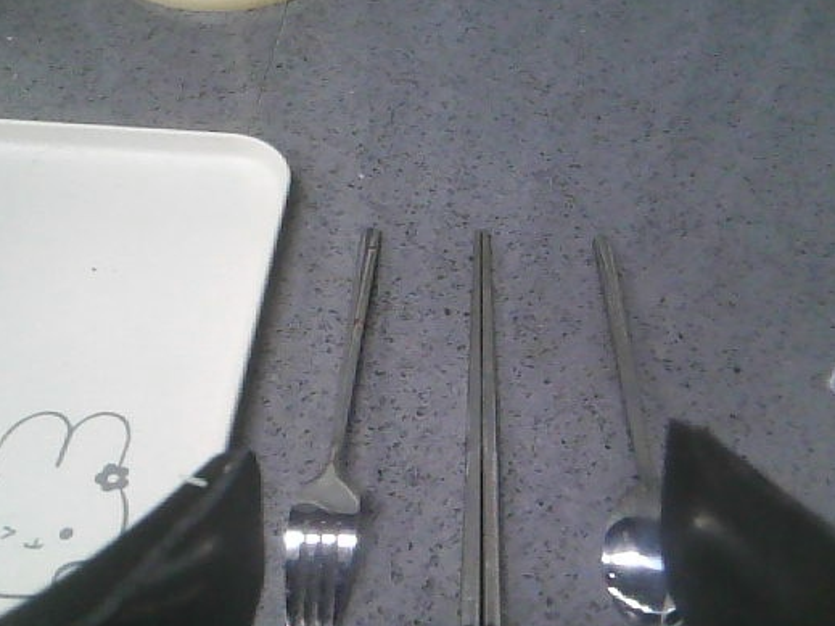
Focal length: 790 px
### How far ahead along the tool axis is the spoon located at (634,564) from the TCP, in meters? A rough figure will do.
~0.13 m

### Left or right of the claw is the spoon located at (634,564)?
right

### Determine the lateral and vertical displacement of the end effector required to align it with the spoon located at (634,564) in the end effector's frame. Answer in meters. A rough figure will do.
0.06 m right and 0.12 m down

